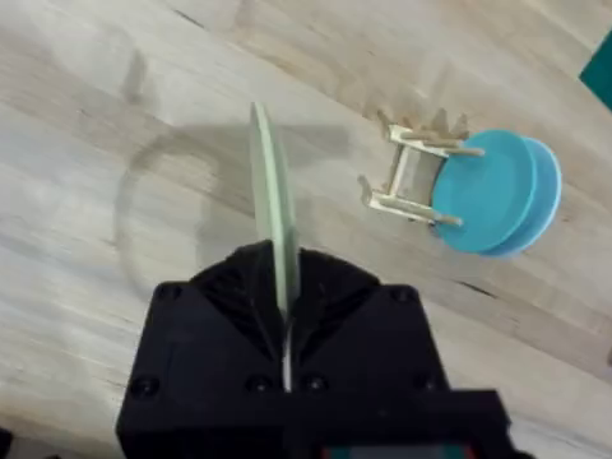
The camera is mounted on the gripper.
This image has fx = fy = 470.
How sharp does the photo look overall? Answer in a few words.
Slightly soft and blurry
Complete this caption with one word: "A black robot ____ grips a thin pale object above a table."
gripper
How distant is point (177, 179) from the wooden rack located at (415, 181)? Answer in mm.
238 millimeters
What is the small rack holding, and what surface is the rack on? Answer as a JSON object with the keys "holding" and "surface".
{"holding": "two blue plates", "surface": "wooden tabletop"}
